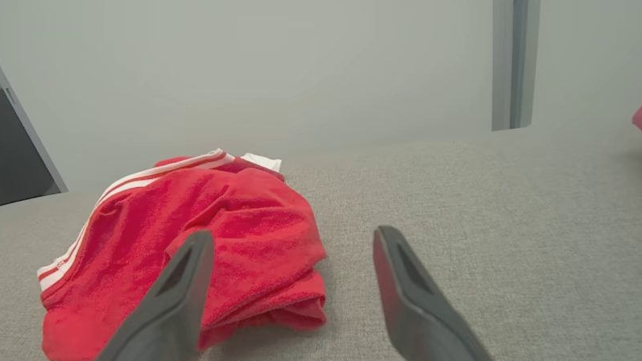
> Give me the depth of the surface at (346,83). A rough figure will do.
0.73 m
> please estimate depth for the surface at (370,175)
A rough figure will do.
0.40 m
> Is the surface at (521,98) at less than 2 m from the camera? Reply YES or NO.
YES
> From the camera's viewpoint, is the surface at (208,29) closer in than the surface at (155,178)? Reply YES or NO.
NO
